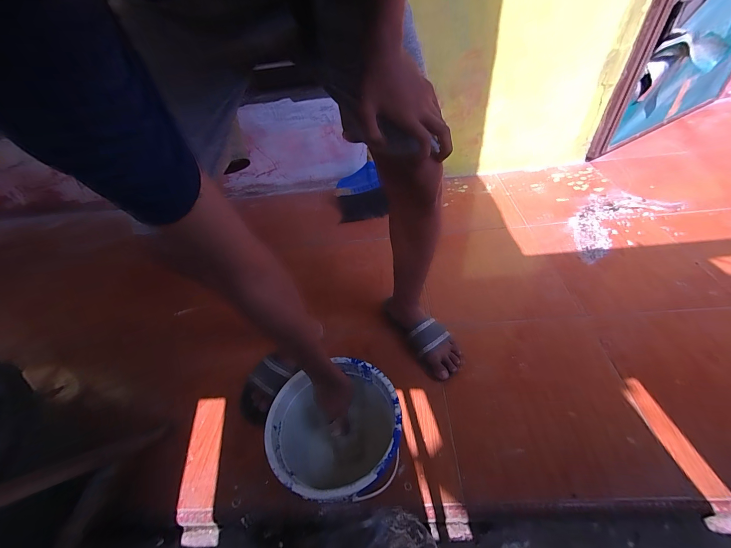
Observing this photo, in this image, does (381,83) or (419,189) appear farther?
(419,189)

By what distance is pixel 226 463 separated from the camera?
0.689 metres

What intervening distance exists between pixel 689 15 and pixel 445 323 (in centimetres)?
145.7

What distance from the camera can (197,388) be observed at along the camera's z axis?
1.903 metres

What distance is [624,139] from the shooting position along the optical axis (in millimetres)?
1462

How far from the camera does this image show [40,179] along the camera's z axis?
1.390 metres

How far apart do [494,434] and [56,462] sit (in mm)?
968

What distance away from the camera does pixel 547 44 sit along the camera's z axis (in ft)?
3.628

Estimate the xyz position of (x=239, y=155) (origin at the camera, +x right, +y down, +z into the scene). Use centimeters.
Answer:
(-22.5, -21.1, 54.9)

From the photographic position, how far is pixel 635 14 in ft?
3.477

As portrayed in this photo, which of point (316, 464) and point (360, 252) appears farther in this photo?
point (360, 252)

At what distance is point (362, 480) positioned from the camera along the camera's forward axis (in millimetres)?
460

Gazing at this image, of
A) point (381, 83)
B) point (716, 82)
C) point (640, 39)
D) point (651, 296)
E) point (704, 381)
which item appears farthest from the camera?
point (716, 82)

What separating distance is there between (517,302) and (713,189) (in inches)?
42.26

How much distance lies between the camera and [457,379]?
77.0 cm

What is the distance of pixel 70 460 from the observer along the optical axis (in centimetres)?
71.4

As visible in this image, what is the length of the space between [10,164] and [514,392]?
6.993 ft

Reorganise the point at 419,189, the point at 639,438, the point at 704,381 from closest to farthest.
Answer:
the point at 419,189 < the point at 639,438 < the point at 704,381

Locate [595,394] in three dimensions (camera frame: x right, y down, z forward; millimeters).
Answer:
(521, 272, 697)

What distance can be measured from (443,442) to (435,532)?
0.506 feet

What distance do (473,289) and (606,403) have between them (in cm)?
41.8

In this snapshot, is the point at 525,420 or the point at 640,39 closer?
the point at 525,420

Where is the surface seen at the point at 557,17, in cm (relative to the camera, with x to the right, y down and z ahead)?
(65.4, -87.3, 105.1)
